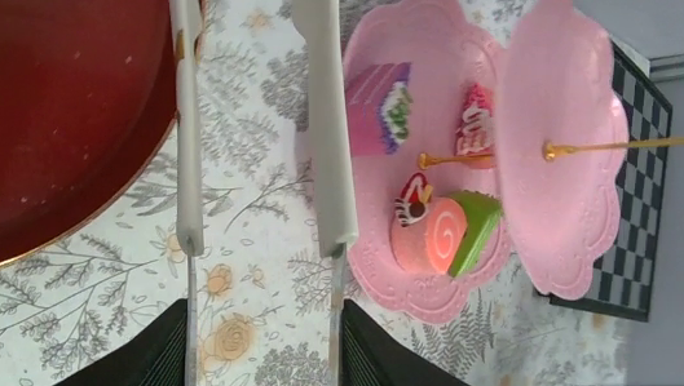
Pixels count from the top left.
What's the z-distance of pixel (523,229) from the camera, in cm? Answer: 37.3 cm
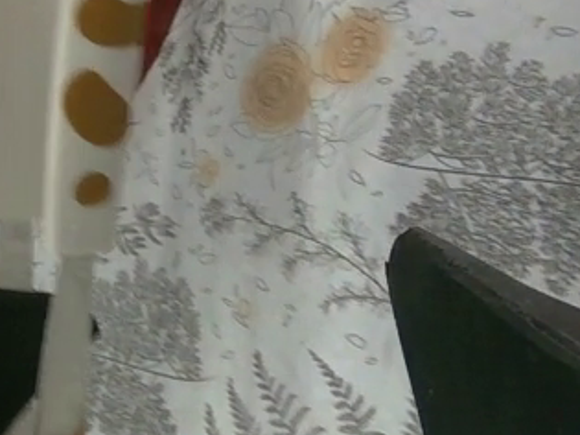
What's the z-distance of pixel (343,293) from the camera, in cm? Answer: 30.5 cm
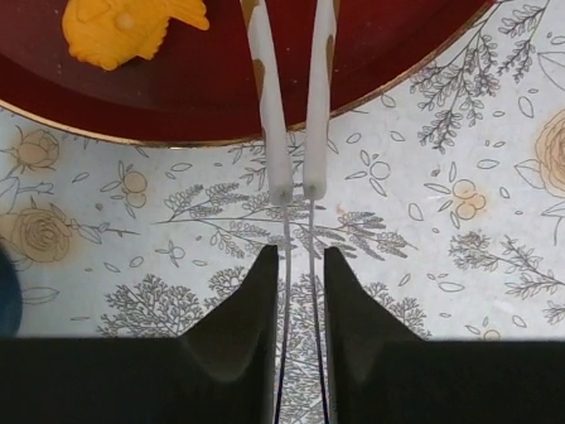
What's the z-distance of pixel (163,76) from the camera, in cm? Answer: 22.2 cm
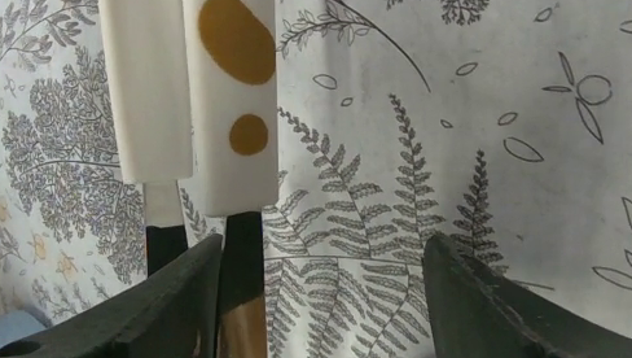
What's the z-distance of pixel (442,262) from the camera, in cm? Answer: 12.7 cm
